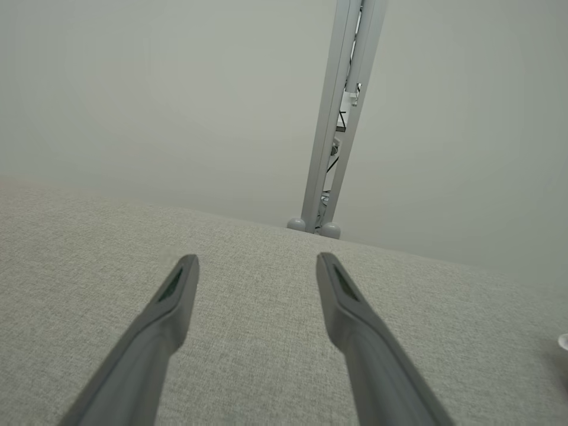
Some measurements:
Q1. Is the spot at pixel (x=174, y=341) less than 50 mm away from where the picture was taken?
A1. no

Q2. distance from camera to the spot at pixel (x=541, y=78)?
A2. approx. 464 mm

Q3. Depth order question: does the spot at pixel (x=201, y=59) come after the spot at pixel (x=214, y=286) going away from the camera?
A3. yes

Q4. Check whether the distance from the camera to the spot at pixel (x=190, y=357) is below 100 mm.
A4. no

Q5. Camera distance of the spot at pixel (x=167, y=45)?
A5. approx. 527 mm

